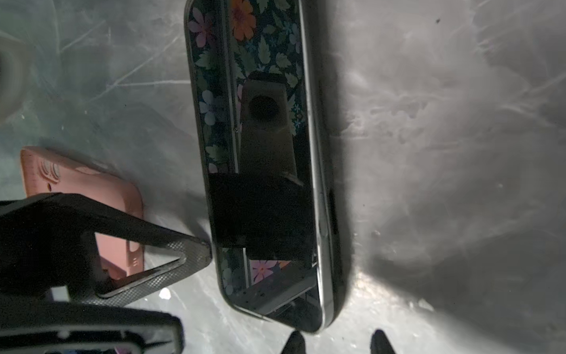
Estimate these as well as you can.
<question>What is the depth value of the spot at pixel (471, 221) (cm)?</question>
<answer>8.6 cm</answer>
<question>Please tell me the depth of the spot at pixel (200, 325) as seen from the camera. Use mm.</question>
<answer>186 mm</answer>
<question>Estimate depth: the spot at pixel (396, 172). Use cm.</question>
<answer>10.0 cm</answer>
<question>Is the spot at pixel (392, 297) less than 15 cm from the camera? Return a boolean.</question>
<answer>true</answer>
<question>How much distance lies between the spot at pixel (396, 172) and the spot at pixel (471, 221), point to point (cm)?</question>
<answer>3.2 cm</answer>
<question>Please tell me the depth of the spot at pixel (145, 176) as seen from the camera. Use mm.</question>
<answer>198 mm</answer>
